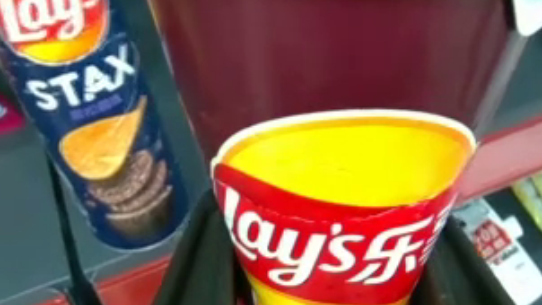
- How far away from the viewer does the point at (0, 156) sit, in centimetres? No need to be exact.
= 43
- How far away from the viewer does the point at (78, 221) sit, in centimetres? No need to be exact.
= 37
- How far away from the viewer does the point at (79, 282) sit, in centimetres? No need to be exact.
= 35
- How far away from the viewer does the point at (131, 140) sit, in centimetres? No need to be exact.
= 30
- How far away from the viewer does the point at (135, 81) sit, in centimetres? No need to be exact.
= 29
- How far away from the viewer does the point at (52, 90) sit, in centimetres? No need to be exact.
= 27
